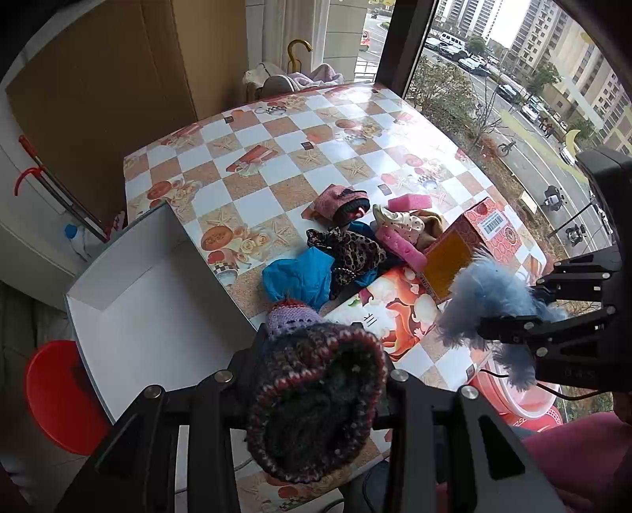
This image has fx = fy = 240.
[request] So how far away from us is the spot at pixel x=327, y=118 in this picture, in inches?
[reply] 19.4 inches
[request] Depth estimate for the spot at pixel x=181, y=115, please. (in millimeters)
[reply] 550 millimeters
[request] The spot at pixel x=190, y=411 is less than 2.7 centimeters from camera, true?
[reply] no
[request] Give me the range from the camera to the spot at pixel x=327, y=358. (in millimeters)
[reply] 67 millimeters
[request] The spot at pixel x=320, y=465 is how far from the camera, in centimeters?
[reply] 5.9 centimeters
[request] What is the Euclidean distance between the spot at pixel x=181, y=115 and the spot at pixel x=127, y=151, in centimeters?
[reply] 21.7 centimeters
